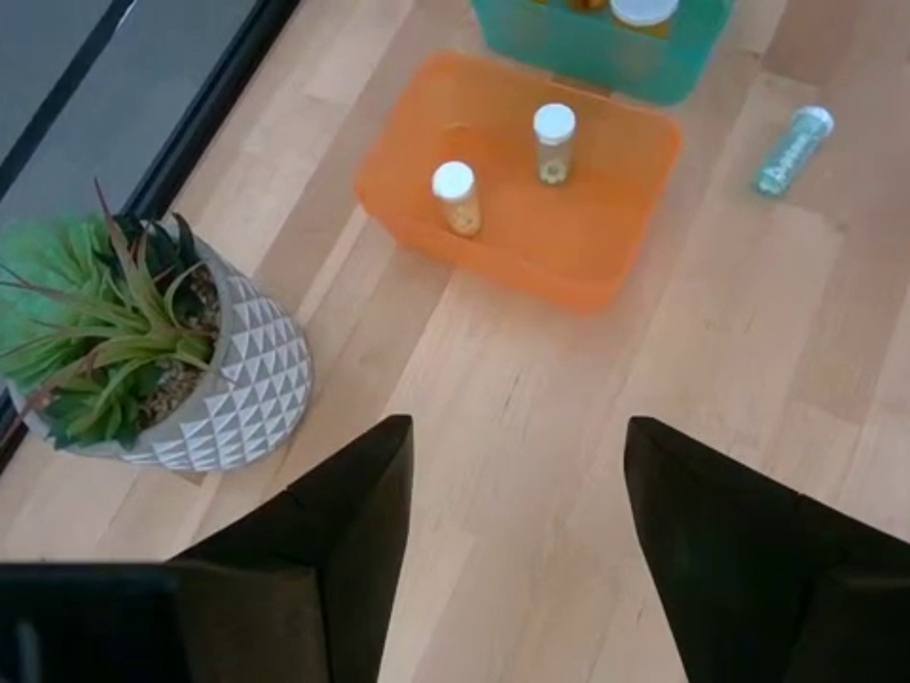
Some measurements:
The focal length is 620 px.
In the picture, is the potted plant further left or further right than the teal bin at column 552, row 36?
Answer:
Left
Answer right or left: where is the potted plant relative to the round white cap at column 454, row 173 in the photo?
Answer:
Left
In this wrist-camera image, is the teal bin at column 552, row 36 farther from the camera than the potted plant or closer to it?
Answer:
Farther
